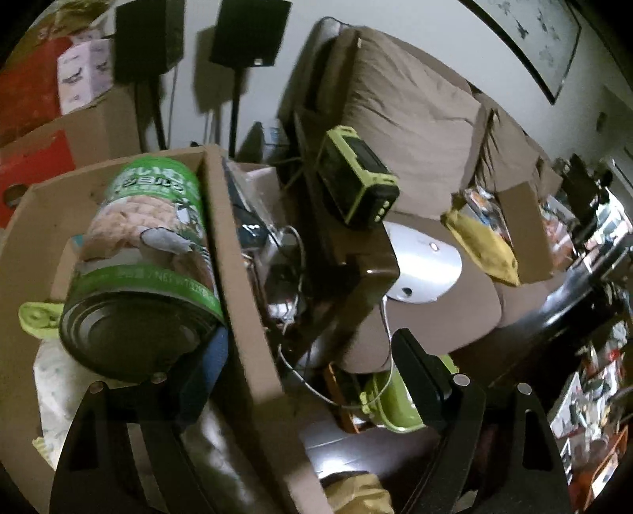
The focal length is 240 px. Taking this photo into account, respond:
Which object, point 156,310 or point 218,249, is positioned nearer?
point 156,310

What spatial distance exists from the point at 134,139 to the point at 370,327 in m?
0.784

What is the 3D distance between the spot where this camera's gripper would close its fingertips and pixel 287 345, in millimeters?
365

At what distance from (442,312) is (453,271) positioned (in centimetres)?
12.5

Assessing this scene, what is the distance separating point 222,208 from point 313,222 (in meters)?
0.263

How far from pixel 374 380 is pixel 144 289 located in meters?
0.548

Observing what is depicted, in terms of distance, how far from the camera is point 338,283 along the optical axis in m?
0.318

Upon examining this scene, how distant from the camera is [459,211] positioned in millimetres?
676

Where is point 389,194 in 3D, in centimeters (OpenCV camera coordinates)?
(9.8, -8.5, 28.5)

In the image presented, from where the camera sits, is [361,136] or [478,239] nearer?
[361,136]

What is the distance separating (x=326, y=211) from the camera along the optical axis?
35.1 cm

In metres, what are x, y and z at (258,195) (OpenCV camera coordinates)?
(-0.114, -0.146, 0.510)

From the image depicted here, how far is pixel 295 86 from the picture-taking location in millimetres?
692

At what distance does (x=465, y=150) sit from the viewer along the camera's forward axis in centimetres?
66.3

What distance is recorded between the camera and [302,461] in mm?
76

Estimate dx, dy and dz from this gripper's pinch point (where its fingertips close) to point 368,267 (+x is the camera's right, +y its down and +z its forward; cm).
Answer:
(6.8, -3.0, 15.9)

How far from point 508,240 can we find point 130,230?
94.0cm

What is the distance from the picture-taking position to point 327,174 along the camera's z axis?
356 millimetres

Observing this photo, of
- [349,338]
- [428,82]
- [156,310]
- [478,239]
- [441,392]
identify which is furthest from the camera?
[478,239]

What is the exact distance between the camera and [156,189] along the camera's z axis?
126 millimetres

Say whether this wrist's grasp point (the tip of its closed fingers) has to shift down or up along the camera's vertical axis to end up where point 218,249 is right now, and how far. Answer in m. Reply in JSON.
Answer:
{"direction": "up", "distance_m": 0.044}

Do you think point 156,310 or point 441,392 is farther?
point 156,310

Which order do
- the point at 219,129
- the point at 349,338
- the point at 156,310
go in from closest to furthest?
1. the point at 156,310
2. the point at 349,338
3. the point at 219,129

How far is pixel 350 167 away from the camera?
0.299 m

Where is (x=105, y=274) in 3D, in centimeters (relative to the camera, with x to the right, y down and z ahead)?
(-8.2, 0.5, 7.2)

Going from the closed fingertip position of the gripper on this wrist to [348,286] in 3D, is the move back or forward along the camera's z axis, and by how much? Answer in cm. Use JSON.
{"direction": "forward", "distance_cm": 17.5}

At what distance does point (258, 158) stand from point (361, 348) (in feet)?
2.085
